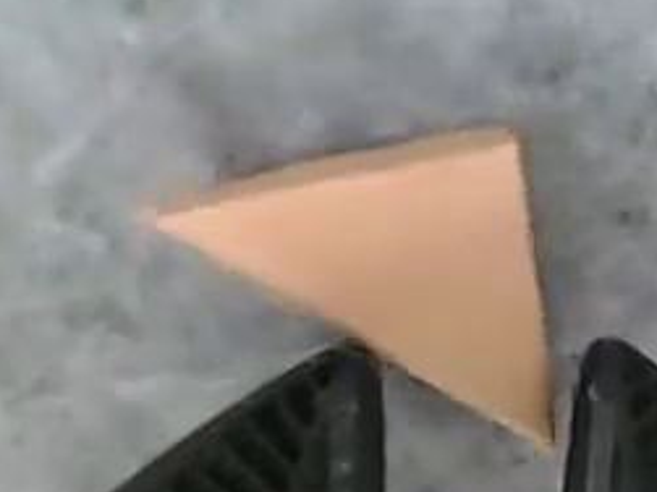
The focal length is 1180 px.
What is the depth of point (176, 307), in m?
0.12
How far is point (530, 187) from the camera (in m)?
0.12
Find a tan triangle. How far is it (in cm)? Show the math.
Location: (401, 242)
Edge pixels: (350, 330), (462, 132)
Size in the image = sqrt((462 - 350)^2 + (330 - 132)^2) = 227 px
True size ≈ 2.2 cm
Distance from the camera = focal length * true size / size in the image = 1180 * 2.2 / 227 = 11.4 cm
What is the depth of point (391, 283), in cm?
11.4
